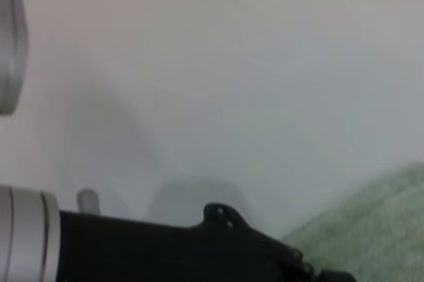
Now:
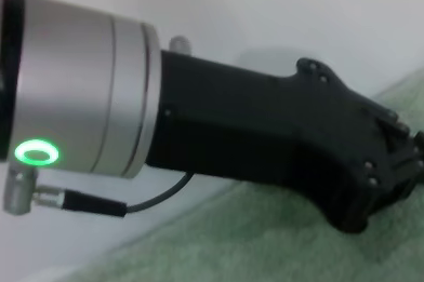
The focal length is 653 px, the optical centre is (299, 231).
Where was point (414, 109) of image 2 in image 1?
[316, 255]
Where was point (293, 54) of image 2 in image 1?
[199, 198]
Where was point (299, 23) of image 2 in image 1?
[205, 166]
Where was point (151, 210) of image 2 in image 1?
out of view
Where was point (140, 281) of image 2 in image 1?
out of view
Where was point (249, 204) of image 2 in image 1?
out of view
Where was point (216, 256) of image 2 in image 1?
out of view
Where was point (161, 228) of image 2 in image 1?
out of view
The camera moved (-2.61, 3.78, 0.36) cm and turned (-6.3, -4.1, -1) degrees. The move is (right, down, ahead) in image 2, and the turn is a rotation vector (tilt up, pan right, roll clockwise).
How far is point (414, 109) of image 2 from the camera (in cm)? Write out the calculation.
Same point in image 1: (316, 255)
Lens distortion: small
With the camera's turn undone = (316, 255) rotated by (6.3, 4.1, 1) degrees = (363, 184)
Shift in y = 184 − 109 = 75 px
Pixels from centre = 184 − 231 = -47 px
Depth = (focal length × move down − pixels from centre × move ahead) / shift = (653 × 3.78 − (-47) × 0.36) / 75 = (2468.34 − (-16.92)) / 75 = 2485.26 / 75 = 33.1 cm
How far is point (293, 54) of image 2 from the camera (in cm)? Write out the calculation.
Same point in image 1: (199, 198)
Lens distortion: small
With the camera's turn undone = (199, 198) rotated by (6.3, 4.1, 1) degrees = (247, 125)
Shift in y = 125 − 54 = 71 px
Pixels from centre = 125 − 231 = -106 px
Depth = (focal length × move down − pixels from centre × move ahead) / shift = (653 × 3.78 − (-106) × 0.36) / 71 = (2468.34 − (-38.16)) / 71 = 2506.5 / 71 = 35.3 cm
